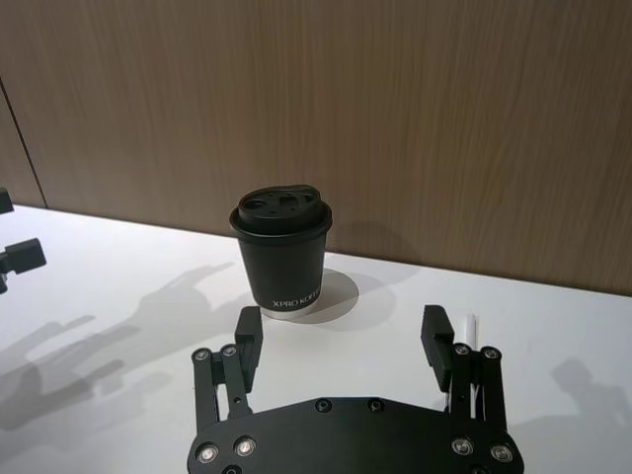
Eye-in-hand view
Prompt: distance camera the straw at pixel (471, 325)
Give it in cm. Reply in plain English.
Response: Close to 35.3 cm.

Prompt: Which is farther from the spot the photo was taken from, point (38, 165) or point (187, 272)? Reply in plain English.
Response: Probably point (38, 165).

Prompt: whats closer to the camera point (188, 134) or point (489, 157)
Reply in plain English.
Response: It's point (489, 157).

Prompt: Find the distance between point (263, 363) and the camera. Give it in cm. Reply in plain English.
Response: I'd say 32.1 cm.

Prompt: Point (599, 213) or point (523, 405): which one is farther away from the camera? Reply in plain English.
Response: Point (599, 213) is further away.

